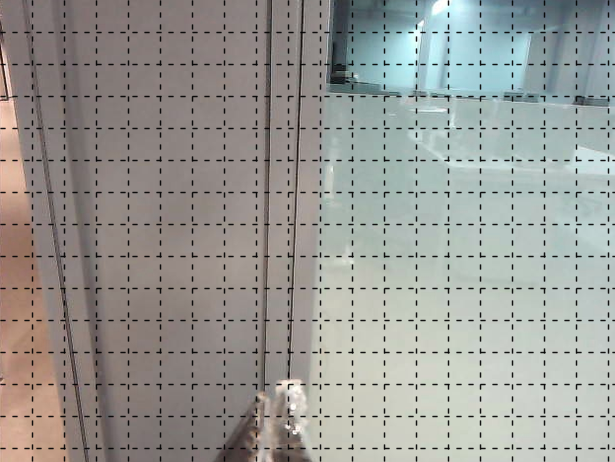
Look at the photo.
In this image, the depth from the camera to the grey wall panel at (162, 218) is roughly 482 millimetres.
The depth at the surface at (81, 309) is 511 millimetres.
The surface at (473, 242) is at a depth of 492 millimetres.
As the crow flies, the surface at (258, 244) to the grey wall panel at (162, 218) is 106 millimetres.
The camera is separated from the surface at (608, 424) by 538 millimetres.
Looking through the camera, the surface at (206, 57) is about 433 millimetres away.
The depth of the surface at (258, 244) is 481 millimetres.
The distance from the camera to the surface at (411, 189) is 480 millimetres.
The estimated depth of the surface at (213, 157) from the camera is 461 millimetres.
